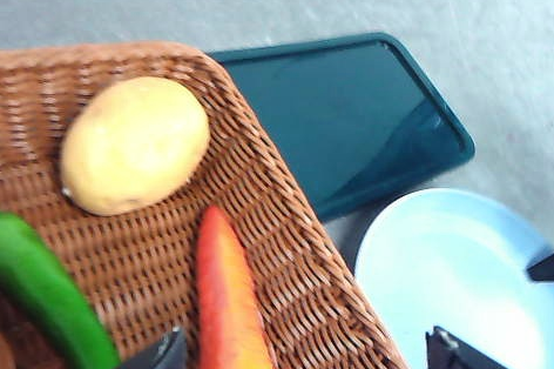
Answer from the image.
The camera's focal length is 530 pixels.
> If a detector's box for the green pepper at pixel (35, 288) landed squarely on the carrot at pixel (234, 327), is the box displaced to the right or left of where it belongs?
right
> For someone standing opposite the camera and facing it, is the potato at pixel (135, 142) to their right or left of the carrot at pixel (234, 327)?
right
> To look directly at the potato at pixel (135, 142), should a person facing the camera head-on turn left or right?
right
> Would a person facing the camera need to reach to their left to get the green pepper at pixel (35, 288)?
no
